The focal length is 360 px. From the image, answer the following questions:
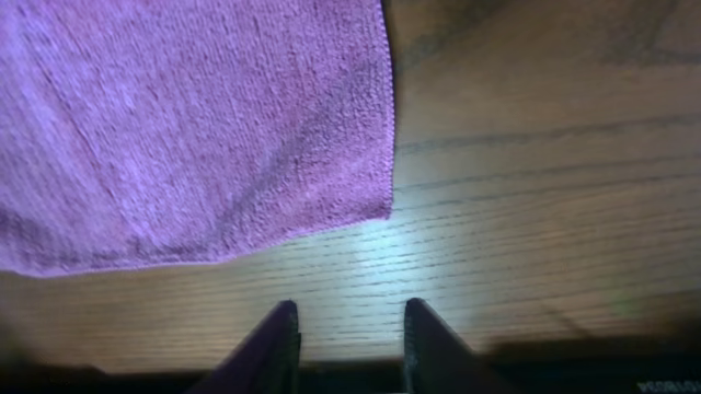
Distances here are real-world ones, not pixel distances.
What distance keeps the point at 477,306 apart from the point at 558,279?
46mm

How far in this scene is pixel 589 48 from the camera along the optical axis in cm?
14.6

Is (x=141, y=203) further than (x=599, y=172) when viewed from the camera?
Yes

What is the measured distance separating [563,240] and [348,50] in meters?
0.144

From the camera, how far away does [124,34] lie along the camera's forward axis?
173mm

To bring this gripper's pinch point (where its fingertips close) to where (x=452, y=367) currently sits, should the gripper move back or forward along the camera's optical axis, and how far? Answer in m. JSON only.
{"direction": "back", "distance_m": 0.033}

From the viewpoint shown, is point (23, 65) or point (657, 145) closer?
point (657, 145)

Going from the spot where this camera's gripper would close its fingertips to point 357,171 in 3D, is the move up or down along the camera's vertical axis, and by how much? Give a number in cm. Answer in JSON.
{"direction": "up", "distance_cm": 4.7}

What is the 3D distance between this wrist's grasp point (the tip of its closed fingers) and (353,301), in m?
0.129

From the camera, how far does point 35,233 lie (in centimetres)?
23.7

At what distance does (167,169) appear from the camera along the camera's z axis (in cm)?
20.1

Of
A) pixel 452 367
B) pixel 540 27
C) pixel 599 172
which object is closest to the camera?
pixel 452 367

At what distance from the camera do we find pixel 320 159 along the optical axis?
18.1 cm

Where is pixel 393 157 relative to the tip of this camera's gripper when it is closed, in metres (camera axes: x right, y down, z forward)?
(0.023, -0.054, 0.083)

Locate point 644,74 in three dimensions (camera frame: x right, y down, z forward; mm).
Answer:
(124, -50, 147)

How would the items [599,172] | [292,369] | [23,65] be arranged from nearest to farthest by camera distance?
1. [292,369]
2. [599,172]
3. [23,65]

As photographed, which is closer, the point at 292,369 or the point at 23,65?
the point at 292,369

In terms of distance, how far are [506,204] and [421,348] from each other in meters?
0.125

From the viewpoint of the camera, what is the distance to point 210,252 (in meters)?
0.217

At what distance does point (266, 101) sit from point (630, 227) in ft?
0.625

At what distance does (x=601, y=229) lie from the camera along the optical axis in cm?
17.7

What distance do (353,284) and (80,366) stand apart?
0.837 ft

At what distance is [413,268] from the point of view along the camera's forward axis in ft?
0.668

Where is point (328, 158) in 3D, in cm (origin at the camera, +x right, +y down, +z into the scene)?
(-1.0, -1.9, 18.0)

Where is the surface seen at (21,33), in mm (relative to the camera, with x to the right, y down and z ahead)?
(-167, -83, 181)

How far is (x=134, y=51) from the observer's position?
17.6 centimetres

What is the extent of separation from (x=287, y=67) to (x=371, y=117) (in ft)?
0.153
